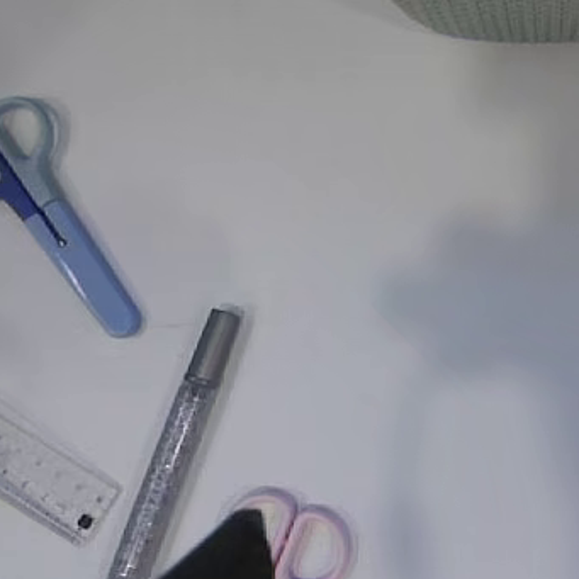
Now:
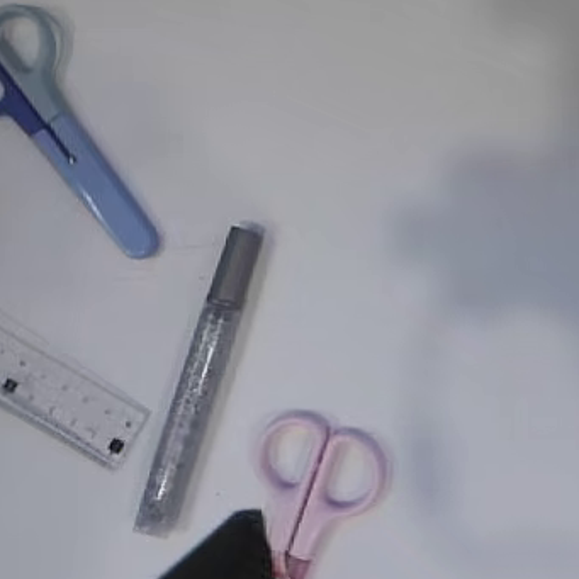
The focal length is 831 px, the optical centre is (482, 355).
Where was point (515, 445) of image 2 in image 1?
[479, 525]
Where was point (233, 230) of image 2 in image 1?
[213, 311]
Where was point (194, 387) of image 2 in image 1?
[166, 464]
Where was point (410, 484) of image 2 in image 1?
[375, 563]
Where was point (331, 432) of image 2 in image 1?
[299, 509]
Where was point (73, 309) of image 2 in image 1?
[53, 385]
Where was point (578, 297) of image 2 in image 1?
[542, 383]
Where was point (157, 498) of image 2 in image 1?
[123, 574]
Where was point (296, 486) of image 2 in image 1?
hidden
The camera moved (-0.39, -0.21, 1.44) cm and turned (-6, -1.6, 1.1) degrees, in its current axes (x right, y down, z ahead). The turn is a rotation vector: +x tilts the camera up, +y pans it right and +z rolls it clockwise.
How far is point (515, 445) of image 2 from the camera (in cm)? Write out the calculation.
Match in image 1: (479, 525)
Lens distortion: small
With the camera's turn undone = (479, 525) rotated by (6, 1.6, -1.1) degrees = (504, 436)
Shift in x = 504 - 515 = -11 px
Pixels from centre = 504 - 482 = 22 px
Depth = (focal length * move right - pixels from centre * move ahead) / shift = (831 * (-0.39) - 22 * 1.44) / (-11) = (-324.09 - 31.68) / (-11) = -355.77 / (-11) = 32.3 cm
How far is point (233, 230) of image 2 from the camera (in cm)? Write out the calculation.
Match in image 1: (213, 311)
Lens distortion: small
With the camera's turn undone = (213, 311) rotated by (6, 1.6, -1.1) degrees = (234, 229)
Shift in x = 234 - 233 = 1 px, too small to triangulate
Depth by eye ~ 33.4 cm
